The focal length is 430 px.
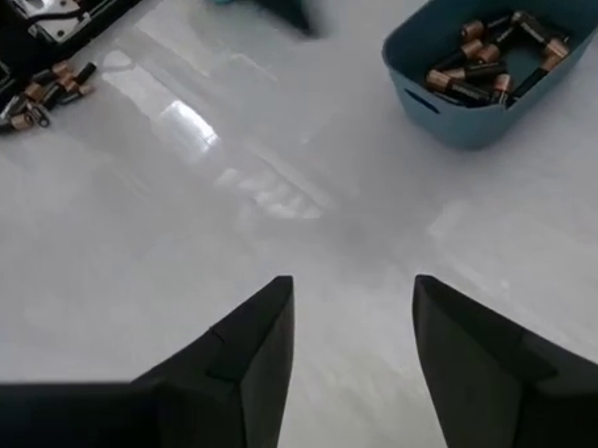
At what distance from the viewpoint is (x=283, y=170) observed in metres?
0.364

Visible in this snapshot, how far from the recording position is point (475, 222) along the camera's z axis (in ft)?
0.965

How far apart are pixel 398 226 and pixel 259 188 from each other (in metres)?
0.124

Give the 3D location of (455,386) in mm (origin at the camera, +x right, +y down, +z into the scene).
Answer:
(29, 31, 78)

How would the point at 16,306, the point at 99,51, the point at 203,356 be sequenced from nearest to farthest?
the point at 203,356
the point at 16,306
the point at 99,51

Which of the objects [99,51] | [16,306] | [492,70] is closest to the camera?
[492,70]

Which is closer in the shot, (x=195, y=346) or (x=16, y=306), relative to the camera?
(x=195, y=346)

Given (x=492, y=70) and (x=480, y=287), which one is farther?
(x=492, y=70)

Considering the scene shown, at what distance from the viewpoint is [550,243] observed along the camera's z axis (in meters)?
0.273

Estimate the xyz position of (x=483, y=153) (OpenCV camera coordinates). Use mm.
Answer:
(140, -54, 315)

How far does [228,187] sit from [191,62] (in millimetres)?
179

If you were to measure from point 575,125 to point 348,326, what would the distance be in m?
0.223

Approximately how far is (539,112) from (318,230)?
193 mm

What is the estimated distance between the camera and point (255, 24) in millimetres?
463

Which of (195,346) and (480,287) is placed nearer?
(195,346)

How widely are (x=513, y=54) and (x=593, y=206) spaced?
0.471 ft

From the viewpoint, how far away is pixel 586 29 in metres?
0.307

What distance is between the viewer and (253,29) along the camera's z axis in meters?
0.460

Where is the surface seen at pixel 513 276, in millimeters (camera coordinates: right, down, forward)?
(140, 34, 271)

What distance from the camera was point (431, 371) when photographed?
0.090 meters

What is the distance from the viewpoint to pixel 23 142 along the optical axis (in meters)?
0.489

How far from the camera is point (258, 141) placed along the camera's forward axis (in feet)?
1.270

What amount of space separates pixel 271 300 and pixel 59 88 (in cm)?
51.8
